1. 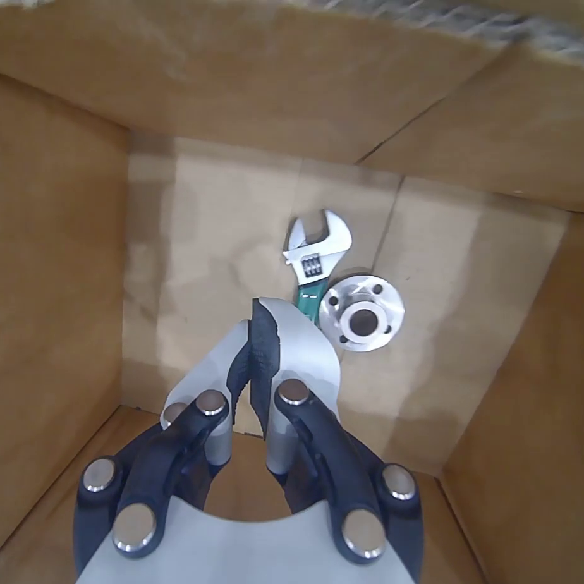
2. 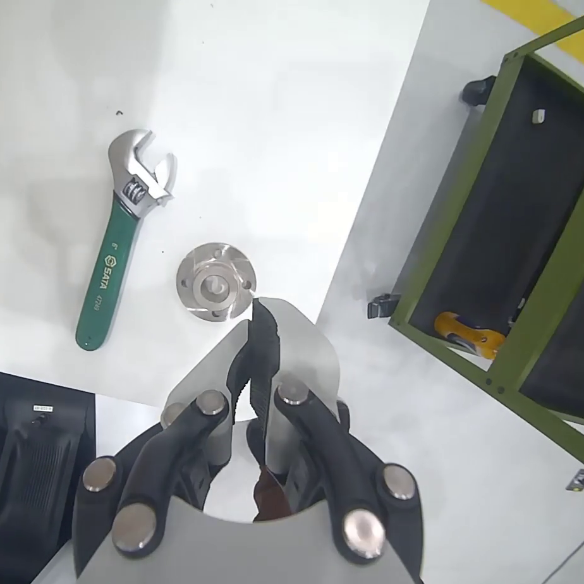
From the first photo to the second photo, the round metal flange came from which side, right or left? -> right
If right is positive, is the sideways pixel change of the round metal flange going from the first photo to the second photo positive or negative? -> negative
